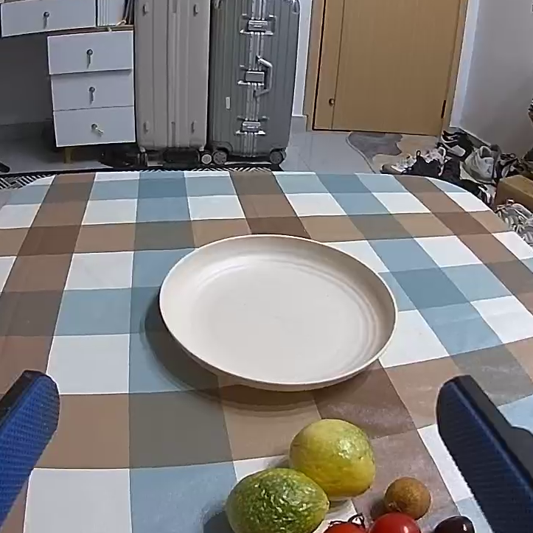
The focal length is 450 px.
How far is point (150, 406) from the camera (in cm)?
29.1
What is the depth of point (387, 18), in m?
2.13
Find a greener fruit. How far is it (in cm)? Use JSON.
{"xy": [272, 509], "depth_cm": 18.9}
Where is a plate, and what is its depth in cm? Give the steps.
Position in the image: (276, 312)
Edges: (160, 308), (396, 316)
Size in the image = √((396 - 160)² + (316 - 308)²) = 236 px
Real size ≈ 19.8 cm
Distance = focal length × real size / size in the image = 450 × 19.8 / 236 = 37.8 cm
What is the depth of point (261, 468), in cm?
25.4
